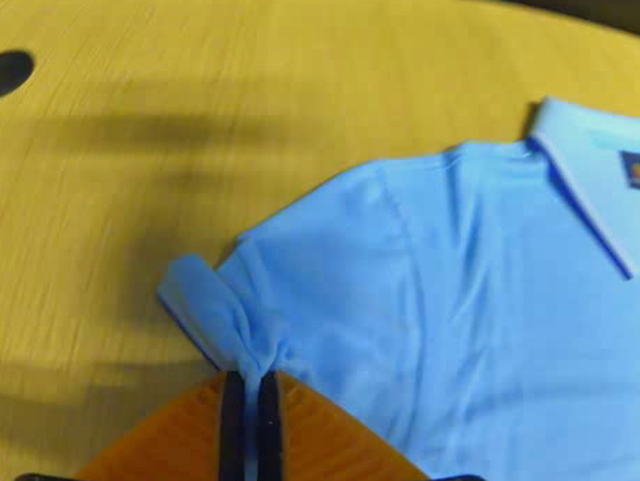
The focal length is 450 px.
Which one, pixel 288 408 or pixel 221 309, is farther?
pixel 221 309

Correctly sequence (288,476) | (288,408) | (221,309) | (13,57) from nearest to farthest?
(288,476) < (288,408) < (221,309) < (13,57)

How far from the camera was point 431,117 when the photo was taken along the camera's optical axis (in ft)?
0.74

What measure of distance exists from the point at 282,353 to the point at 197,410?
0.05 metres

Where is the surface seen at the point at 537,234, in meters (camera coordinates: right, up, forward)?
(0.104, 0.000, 0.193)

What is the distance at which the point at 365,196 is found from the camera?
0.19 metres

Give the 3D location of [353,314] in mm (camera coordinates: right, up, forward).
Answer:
(13, -32, 163)

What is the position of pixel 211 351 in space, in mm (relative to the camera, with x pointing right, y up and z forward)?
(-37, -46, 151)

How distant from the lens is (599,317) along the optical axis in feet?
0.57

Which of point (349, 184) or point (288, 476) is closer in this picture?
point (288, 476)

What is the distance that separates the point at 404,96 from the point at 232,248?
5.34 inches

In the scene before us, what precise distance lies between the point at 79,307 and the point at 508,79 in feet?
0.91

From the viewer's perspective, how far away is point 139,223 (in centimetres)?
18.1

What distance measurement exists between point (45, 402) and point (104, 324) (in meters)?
0.05

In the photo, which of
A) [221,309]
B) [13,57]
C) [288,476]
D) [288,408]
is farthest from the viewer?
[13,57]

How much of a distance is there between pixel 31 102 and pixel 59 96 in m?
0.02

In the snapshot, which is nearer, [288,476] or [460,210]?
[288,476]

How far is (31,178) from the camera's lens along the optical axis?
18.4 centimetres

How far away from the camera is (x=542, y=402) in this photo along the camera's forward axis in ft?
0.51

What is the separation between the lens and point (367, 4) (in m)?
0.26

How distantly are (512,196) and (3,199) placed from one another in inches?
9.86

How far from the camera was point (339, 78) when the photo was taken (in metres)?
0.23

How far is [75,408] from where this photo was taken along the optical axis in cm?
14.1
